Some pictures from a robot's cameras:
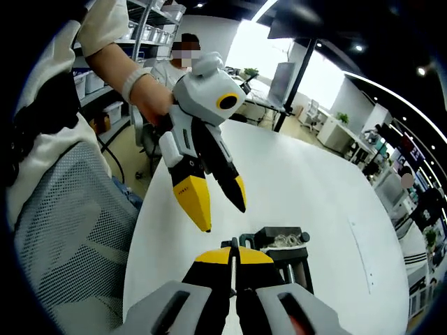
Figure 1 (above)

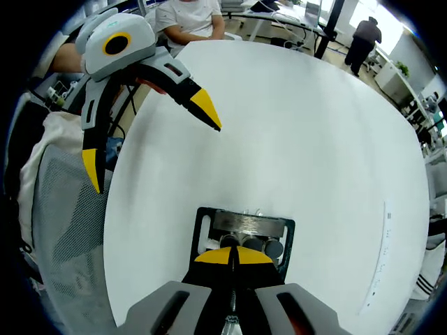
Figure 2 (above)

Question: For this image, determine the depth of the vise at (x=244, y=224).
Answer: ~6.1 in.

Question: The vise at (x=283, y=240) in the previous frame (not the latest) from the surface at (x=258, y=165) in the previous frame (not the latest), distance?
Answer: ~9.9 in.

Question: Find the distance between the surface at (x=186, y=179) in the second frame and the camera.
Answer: ~8.4 in.

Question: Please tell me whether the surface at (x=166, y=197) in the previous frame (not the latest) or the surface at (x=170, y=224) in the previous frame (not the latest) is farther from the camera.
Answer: The surface at (x=166, y=197) in the previous frame (not the latest).

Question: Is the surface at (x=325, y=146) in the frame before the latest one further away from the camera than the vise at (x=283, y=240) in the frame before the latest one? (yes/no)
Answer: Yes.

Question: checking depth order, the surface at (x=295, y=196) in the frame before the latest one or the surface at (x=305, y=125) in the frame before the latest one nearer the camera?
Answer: The surface at (x=295, y=196) in the frame before the latest one.

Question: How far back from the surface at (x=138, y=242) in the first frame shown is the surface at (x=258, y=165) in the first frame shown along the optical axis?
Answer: ~9.3 in.

